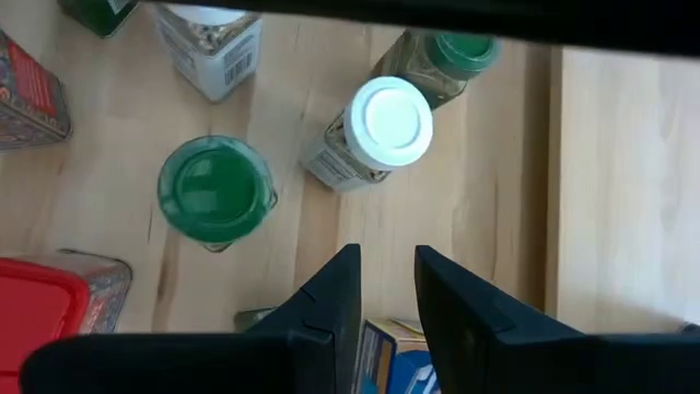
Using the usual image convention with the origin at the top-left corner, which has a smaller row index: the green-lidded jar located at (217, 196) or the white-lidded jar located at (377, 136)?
The white-lidded jar.
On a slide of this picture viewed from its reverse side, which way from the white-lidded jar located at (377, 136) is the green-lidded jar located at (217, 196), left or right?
Right.
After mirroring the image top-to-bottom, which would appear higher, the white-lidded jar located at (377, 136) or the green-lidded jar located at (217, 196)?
The green-lidded jar.
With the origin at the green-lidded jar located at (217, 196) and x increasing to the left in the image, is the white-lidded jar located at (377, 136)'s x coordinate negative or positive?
Negative.
